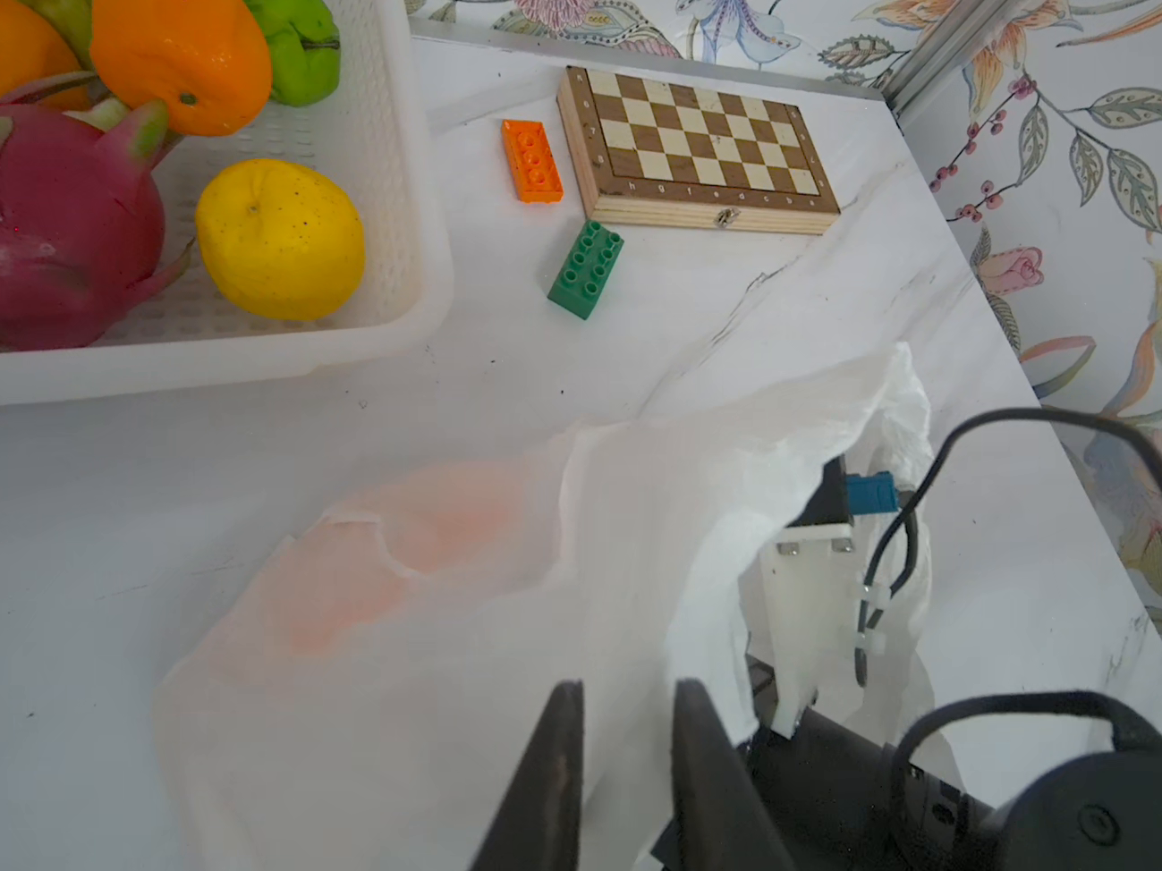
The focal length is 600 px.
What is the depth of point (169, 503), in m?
0.289
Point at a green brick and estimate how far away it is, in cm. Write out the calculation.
Pixel: (587, 266)
Opposite edges: (566, 309), (607, 230)
Size in pixels = √((607 − 566)² + (309 − 230)²) = 89 px
Physical size ≈ 6.6 cm
Depth = focal length × physical size / size in pixels = 600 × 6.6 / 89 = 44.5 cm
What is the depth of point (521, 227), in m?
0.435
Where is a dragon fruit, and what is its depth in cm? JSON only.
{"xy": [14, 244], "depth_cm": 23.4}
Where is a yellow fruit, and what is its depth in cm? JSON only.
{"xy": [276, 222], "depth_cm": 28.4}
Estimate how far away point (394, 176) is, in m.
0.307
